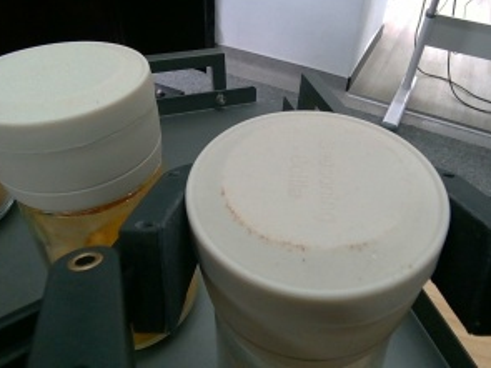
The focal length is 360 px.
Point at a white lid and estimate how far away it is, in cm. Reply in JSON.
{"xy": [317, 200], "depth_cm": 7.5}
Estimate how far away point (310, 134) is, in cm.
9.1
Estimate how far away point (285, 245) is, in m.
0.07
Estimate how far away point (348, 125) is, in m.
0.09
